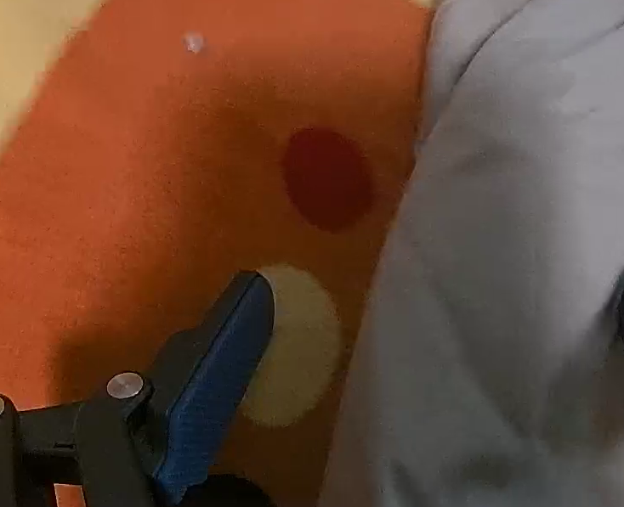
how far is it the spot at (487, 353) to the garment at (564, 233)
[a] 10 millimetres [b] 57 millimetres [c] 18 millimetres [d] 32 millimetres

[d]

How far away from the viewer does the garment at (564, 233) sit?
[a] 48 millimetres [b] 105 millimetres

[b]

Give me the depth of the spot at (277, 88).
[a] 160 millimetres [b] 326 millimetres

[a]

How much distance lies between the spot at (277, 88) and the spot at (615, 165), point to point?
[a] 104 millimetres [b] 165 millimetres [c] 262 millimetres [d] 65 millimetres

[a]

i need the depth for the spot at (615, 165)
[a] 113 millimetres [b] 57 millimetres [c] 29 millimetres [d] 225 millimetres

[a]

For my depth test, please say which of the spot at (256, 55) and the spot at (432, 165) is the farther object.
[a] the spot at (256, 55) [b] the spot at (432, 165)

[a]

